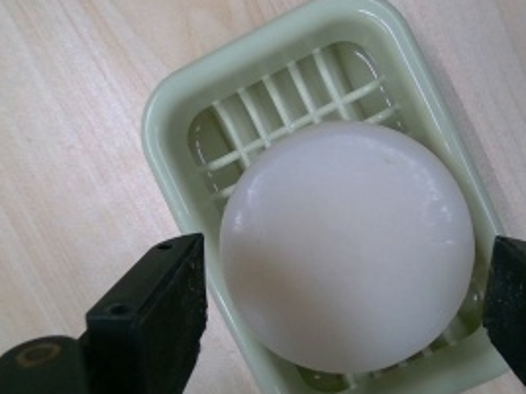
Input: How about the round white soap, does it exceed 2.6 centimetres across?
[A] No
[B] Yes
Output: B
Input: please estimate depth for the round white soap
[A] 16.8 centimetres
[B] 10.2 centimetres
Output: B
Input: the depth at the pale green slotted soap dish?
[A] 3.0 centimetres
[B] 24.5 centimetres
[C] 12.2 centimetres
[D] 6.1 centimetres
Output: C
